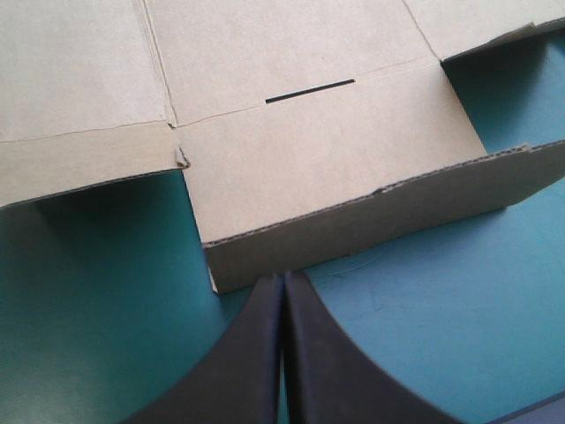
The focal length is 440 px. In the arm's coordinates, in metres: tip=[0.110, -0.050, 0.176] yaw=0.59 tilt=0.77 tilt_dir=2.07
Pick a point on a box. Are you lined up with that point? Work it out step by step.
Box: at (264, 45)
Where the gripper would land if lowered vertically: (267, 338)
Offset right in the image ≈ 0.001 m
Offset up in the image ≈ 0.186 m
Image right, in the arm's axes = (cos(yaw), sin(yaw)) = (cos(0.59), sin(0.59)) = (0.831, 0.556)
Image up, in the arm's axes = (-sin(yaw), cos(yaw)) = (-0.556, 0.831)
Move = offset right × image right + offset up × image up = 0.001 × (0.831, 0.556) + 0.186 × (-0.556, 0.831) = (-0.103, 0.155) m
Target = tip + move = (0.110, -0.050) + (-0.103, 0.155) = (0.007, 0.105) m
Distance to move = √((-0.103)² + 0.155²) = 0.186 m
Lined up (within 0.02 m)? 0.186 ≥ 0.02, so no
